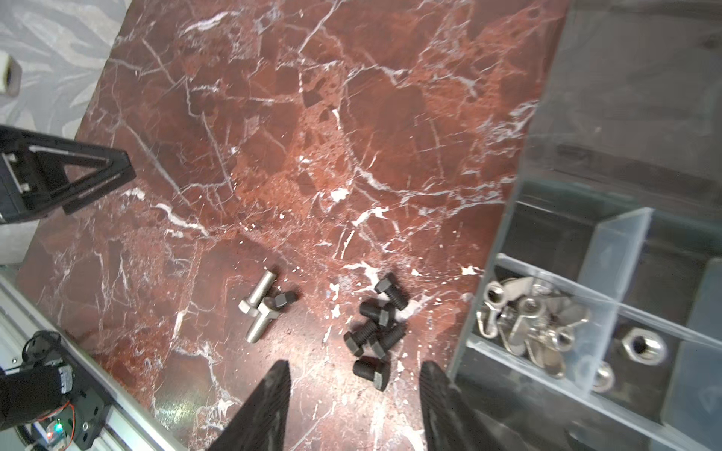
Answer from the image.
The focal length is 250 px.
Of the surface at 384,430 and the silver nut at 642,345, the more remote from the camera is the surface at 384,430.
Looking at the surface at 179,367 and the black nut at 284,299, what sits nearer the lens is the black nut at 284,299.
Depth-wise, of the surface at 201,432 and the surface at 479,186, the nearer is the surface at 479,186.
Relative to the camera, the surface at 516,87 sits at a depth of twenty-six centimetres.
